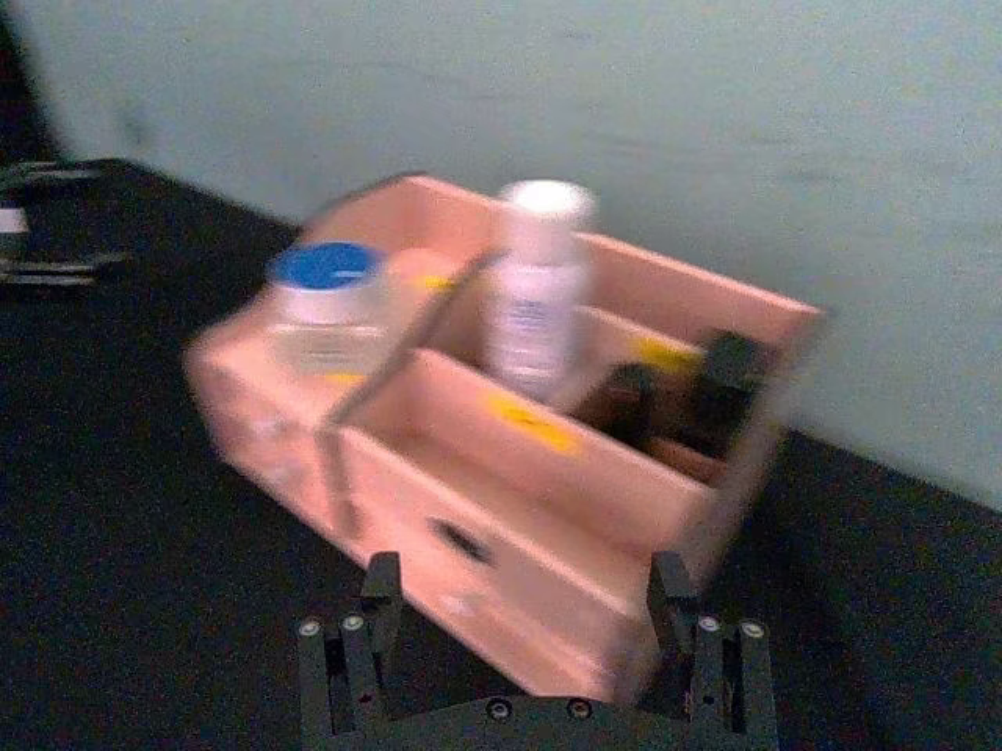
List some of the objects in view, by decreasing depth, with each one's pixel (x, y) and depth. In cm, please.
1. pink desk organizer: [522, 529]; 30.7 cm
2. clear jar with blue lid: [334, 304]; 30.6 cm
3. white bottle: [531, 341]; 29.0 cm

